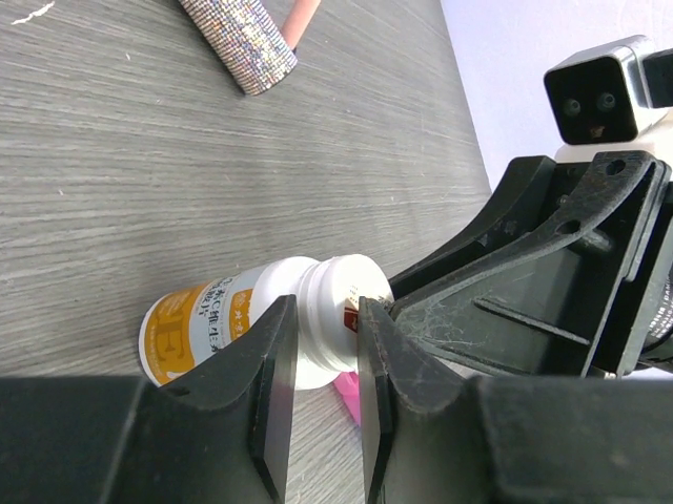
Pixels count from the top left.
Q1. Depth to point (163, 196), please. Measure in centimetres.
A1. 22.4 centimeters

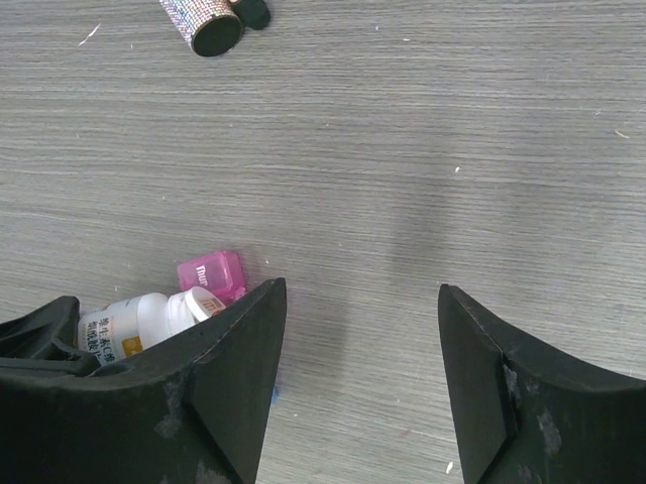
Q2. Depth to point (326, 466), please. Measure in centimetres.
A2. 30.8 centimeters

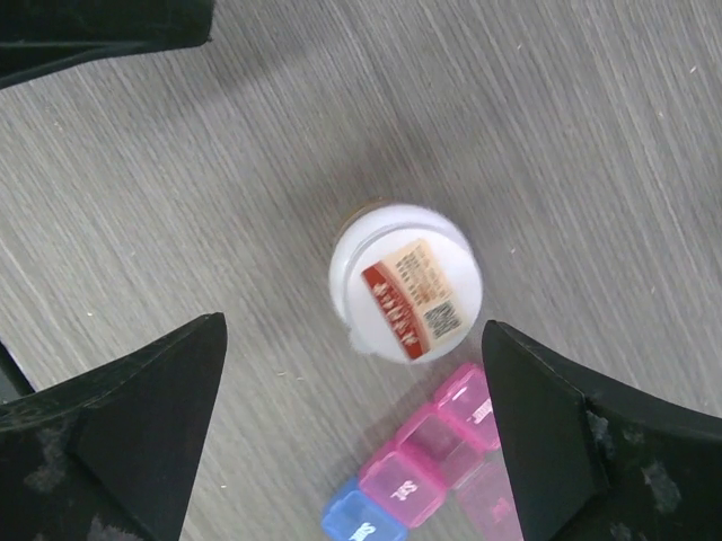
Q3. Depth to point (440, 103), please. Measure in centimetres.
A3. 23.1 centimeters

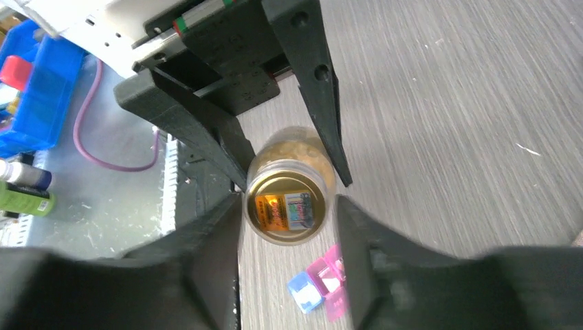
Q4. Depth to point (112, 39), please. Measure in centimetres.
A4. 13.3 centimeters

